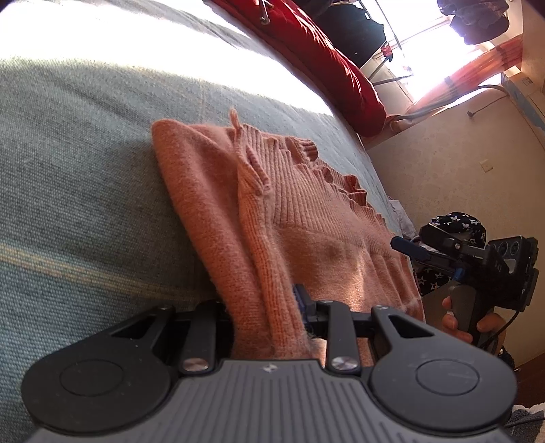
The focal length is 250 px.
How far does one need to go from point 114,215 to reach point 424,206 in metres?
1.989

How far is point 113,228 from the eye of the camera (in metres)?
0.090

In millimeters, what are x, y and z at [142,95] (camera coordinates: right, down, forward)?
(-81, -86, 131)

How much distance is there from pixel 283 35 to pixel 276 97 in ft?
1.338

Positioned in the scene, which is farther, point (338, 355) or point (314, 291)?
point (314, 291)

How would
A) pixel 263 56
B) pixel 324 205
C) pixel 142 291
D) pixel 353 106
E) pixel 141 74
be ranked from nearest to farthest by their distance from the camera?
pixel 142 291 → pixel 141 74 → pixel 324 205 → pixel 263 56 → pixel 353 106

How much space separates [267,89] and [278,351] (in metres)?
0.352

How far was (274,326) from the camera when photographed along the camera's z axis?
9.0cm

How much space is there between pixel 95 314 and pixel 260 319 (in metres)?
0.061

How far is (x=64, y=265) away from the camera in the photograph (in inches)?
2.65

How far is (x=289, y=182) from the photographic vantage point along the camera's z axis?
186 millimetres

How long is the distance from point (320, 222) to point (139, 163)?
0.443 feet

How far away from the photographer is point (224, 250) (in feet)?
0.317

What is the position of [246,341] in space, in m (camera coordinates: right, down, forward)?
(-0.009, 0.042, 0.089)

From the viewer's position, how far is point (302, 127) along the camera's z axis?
0.372m

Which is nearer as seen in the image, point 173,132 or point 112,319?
point 112,319

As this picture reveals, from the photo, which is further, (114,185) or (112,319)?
(114,185)

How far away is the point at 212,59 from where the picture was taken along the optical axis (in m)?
0.242

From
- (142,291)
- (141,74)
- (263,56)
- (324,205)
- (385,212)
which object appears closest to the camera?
(142,291)

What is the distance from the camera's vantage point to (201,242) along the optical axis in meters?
0.098

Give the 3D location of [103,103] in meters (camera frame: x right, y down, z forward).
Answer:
(-0.092, -0.070, 0.105)

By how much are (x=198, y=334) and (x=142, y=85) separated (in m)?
0.157

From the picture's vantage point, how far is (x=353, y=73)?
0.791 metres
